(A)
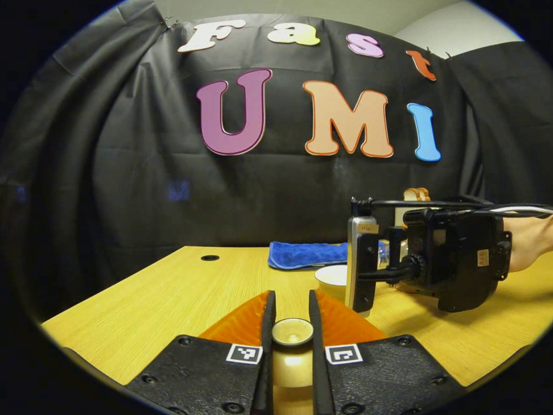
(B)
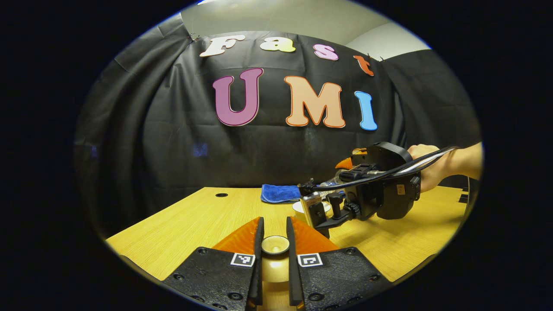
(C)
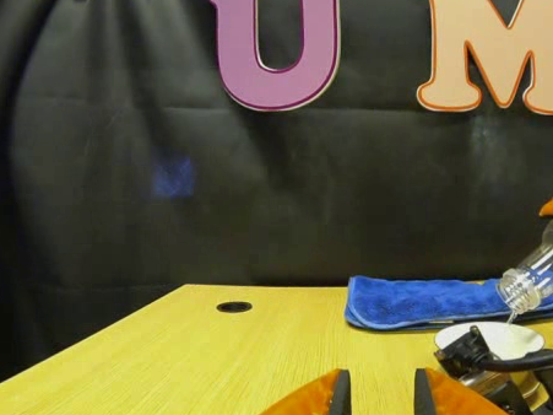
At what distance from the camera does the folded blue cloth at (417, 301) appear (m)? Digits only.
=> 0.433
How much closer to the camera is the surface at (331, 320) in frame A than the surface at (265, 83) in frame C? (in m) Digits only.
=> 0.525
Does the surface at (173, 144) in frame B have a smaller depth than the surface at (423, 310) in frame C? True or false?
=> false
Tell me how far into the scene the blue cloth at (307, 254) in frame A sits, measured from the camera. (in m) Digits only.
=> 0.457
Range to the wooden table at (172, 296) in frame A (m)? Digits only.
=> 0.294
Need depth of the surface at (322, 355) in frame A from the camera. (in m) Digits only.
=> 0.066
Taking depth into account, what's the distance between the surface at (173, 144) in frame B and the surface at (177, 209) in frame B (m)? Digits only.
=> 0.405
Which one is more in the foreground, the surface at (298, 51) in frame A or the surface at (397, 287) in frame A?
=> surface at (397, 287) in frame A
